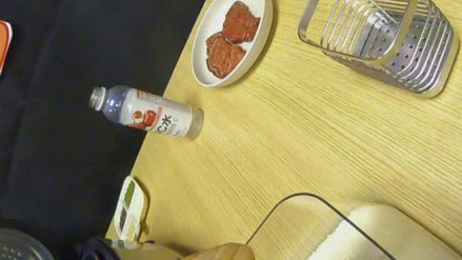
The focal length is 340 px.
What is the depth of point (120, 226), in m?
0.796
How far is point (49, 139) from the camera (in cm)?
75.9
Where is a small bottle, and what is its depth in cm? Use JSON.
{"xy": [131, 107], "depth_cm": 50.9}
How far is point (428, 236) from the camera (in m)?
0.186
